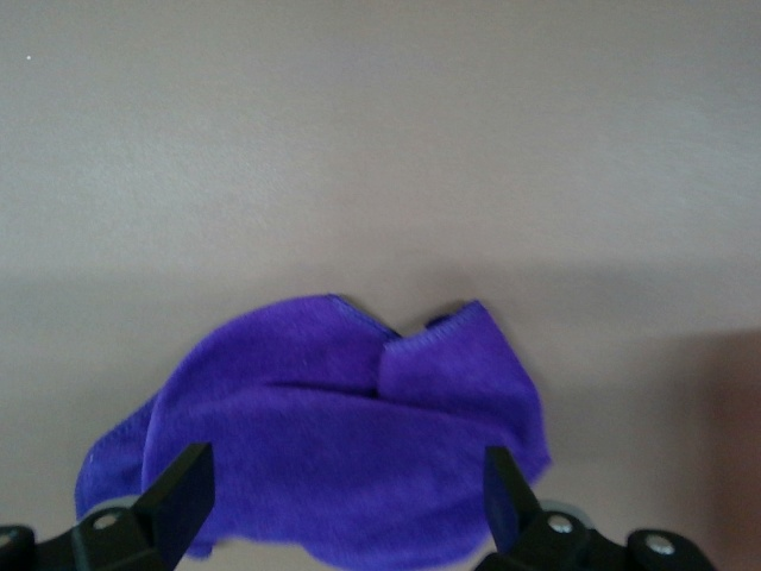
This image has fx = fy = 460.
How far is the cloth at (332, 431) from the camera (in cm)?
23.8
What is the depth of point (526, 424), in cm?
22.3
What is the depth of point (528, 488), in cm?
12.0
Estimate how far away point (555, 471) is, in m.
0.249
